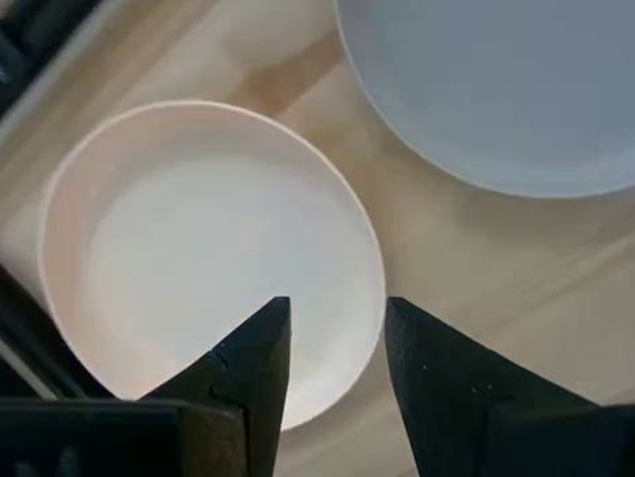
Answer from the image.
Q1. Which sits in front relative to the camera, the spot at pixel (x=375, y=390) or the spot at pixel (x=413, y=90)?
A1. spot at pixel (x=413, y=90)

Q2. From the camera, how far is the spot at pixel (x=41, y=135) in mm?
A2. 227

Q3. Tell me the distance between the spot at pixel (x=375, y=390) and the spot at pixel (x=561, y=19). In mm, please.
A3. 204

